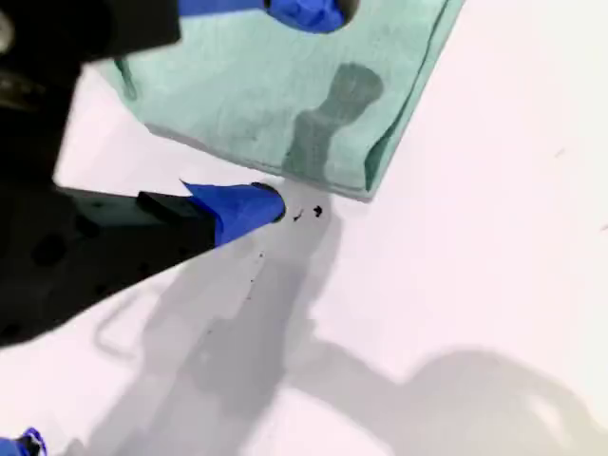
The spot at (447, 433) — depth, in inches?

Depth: 4.0 in.

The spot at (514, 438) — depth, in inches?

Depth: 3.8 in.

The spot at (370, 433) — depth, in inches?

Depth: 4.3 in.

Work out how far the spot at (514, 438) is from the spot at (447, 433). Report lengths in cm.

Best guess: 1.5 cm.

